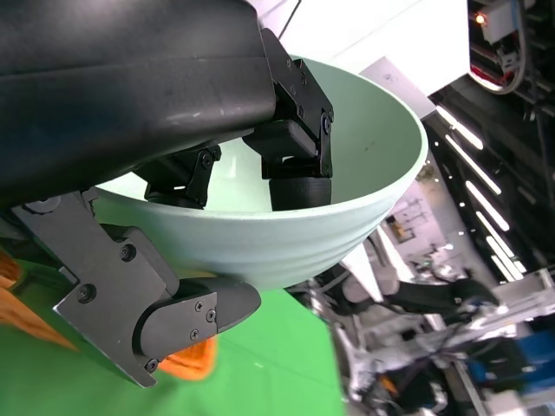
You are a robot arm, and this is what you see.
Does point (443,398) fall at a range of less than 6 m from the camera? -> yes
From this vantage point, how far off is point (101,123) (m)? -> 0.06
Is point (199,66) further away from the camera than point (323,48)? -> no
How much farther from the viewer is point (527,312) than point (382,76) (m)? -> 0.74
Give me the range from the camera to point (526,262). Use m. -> 5.58
